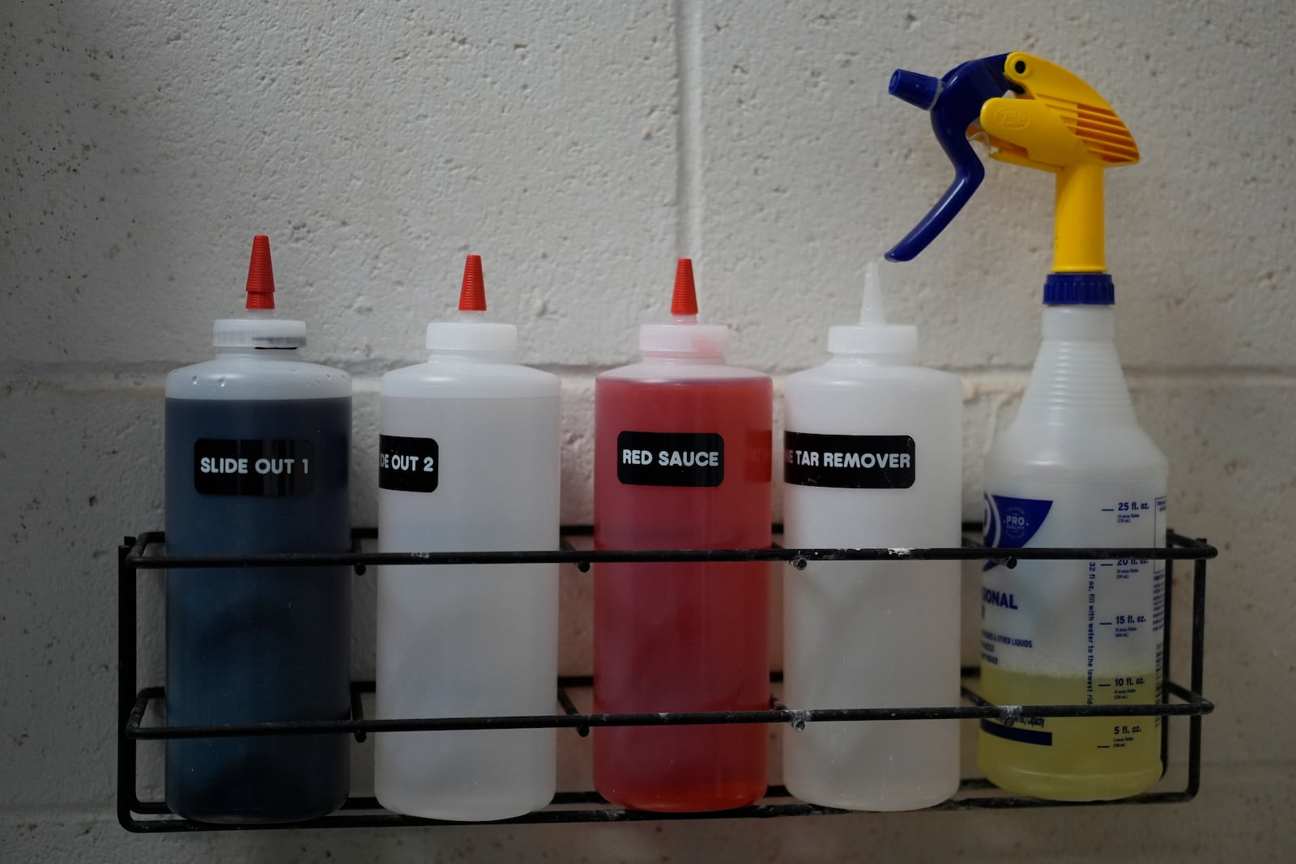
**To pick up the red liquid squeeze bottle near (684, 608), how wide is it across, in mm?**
About 75 millimetres across.

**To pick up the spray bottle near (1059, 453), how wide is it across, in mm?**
About 76 millimetres across.

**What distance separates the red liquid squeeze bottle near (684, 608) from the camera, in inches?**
Its depth is about 30.4 inches.

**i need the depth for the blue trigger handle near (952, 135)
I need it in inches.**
I'd say 31.8 inches.

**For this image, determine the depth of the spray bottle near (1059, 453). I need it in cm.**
Approximately 78.3 centimetres.

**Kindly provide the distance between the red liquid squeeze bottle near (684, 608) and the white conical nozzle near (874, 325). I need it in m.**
~0.154 metres

